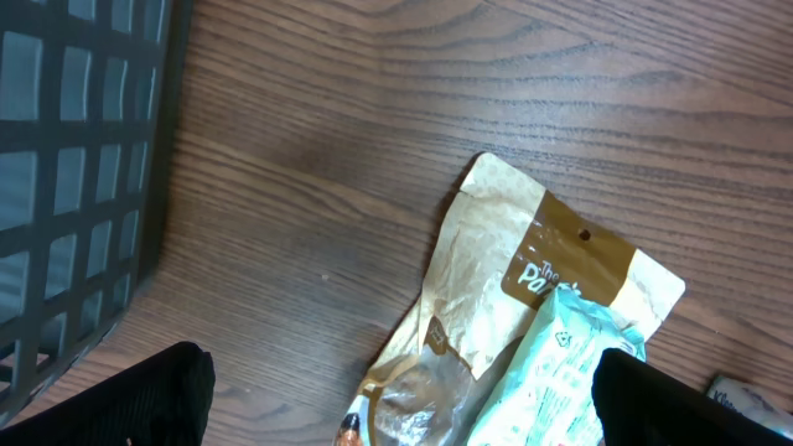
Question: How far is the teal packet from where the fingertips are? A rough figure will do. Use a full sentence.
Answer: The distance from the fingertips to the teal packet is 16 centimetres.

Question: What's the approach-axis offset to the shiny crinkled plastic wrapper from the fingertips? A rough figure will do. Use a full sentence.
Answer: Projected onto the approach axis, the distance from the fingertips to the shiny crinkled plastic wrapper comes to 12 centimetres.

Question: am i left of the shiny crinkled plastic wrapper
Answer: Yes.

